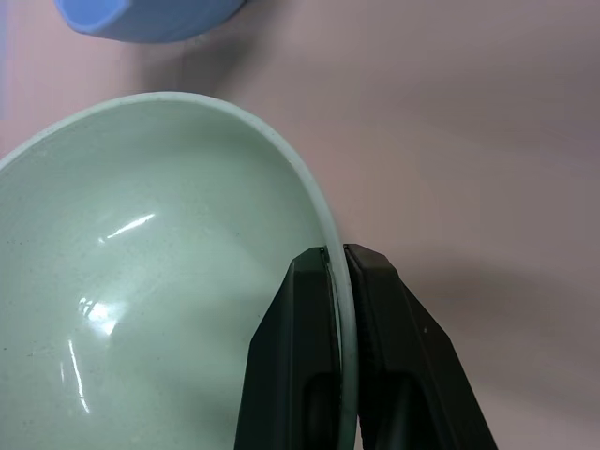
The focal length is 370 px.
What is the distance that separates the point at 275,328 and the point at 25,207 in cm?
11.3

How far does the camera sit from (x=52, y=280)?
14.0cm

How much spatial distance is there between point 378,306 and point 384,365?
11 millimetres

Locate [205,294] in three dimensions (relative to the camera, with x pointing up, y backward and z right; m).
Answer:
(-0.025, -0.134, -0.034)

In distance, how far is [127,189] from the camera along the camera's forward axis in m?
0.134

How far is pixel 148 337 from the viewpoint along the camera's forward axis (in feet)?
0.450

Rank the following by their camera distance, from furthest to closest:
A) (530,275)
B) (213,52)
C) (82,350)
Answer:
(213,52) > (82,350) > (530,275)

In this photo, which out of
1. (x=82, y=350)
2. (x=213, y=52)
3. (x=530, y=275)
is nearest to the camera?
(x=530, y=275)

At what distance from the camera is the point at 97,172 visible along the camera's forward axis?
12.8cm

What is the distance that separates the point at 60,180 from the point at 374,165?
111mm

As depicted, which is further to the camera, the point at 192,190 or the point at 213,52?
the point at 213,52

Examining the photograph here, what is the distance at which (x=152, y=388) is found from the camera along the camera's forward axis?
0.435ft

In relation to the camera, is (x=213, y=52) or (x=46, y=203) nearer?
(x=46, y=203)

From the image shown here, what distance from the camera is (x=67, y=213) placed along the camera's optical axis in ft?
0.440

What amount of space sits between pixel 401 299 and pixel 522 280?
5.8 cm

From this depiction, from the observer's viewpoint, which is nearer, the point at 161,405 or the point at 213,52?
the point at 161,405

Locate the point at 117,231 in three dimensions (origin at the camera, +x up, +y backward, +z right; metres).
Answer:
(-0.002, -0.140, -0.069)

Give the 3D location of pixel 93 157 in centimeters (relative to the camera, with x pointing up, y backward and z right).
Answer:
(2.3, -12.4, -7.0)

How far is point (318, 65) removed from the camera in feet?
0.507

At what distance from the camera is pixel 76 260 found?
0.141m

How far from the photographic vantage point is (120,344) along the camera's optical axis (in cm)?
13.9

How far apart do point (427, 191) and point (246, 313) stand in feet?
0.241

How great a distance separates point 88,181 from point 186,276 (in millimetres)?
48
